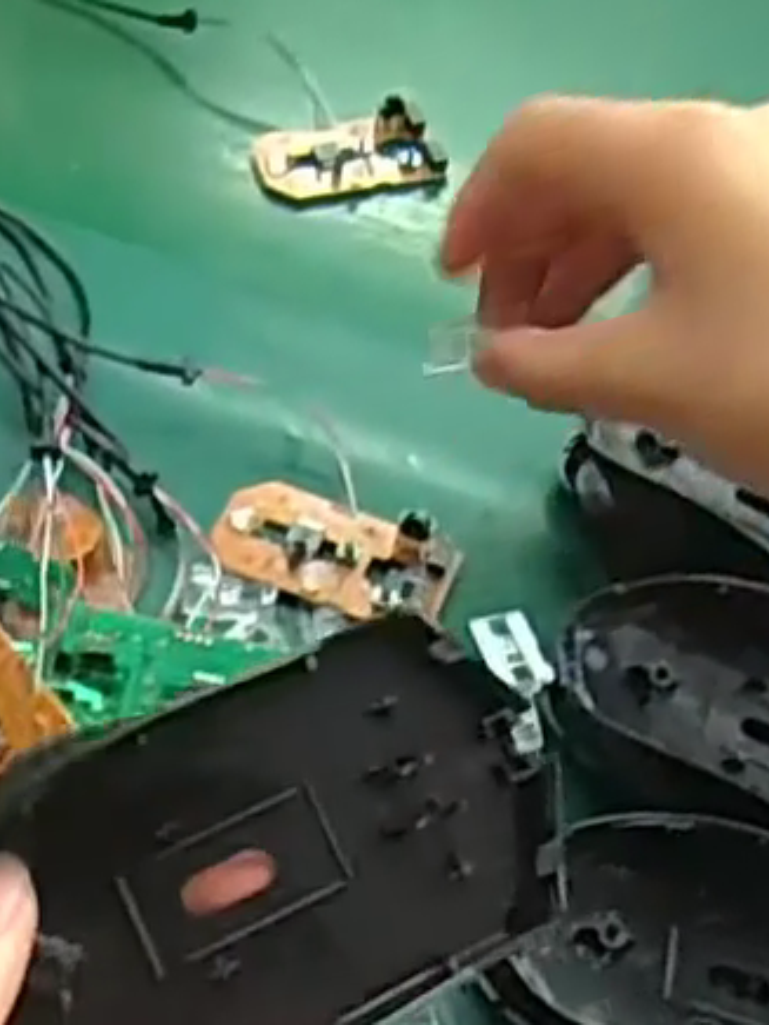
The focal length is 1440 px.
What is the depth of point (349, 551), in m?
0.40
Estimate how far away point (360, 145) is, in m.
0.52
